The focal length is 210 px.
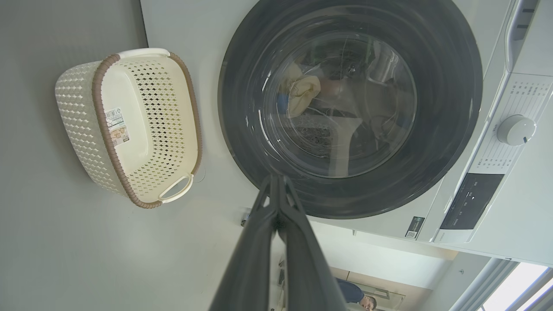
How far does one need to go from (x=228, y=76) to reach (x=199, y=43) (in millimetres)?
102

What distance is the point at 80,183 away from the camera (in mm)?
401

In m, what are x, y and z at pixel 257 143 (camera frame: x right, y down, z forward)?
(-0.043, -0.016, 0.485)

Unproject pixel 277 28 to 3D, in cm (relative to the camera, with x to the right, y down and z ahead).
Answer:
(0.1, -21.6, 36.8)

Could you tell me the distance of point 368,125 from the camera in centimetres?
44.8

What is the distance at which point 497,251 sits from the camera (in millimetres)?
484

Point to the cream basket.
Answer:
(130, 125)

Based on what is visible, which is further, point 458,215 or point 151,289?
point 151,289

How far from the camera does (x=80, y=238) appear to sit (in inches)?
16.08

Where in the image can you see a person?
(360, 297)

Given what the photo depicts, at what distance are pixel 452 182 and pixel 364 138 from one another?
19.6 centimetres

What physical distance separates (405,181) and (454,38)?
0.855ft

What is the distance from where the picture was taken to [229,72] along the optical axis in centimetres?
40.9

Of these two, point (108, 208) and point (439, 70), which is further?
point (108, 208)

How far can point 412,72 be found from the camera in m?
0.359

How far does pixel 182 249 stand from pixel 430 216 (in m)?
0.787

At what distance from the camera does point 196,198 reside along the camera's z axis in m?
0.601

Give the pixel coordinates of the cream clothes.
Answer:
[302, 93]

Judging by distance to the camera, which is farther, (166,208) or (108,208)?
(166,208)

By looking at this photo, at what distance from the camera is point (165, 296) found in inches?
27.11
